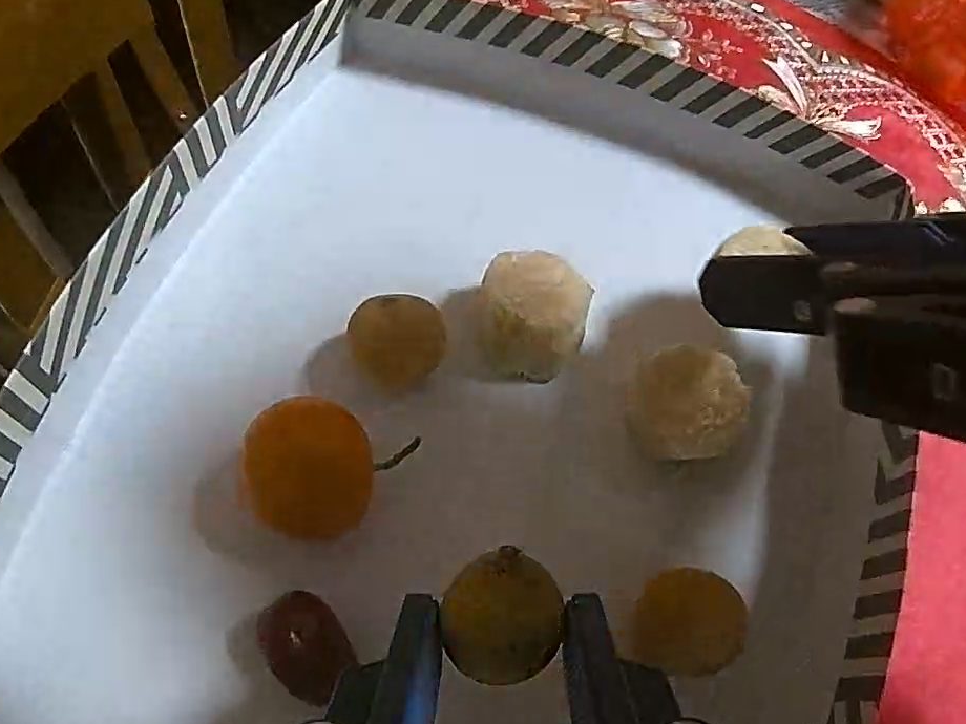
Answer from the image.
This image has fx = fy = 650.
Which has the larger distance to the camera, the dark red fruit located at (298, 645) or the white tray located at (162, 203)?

white tray

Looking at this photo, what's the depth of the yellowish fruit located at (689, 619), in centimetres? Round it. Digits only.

14

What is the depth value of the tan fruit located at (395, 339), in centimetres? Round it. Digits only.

16

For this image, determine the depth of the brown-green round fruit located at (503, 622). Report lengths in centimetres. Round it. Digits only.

11

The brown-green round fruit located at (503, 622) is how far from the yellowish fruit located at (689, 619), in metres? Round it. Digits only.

0.05

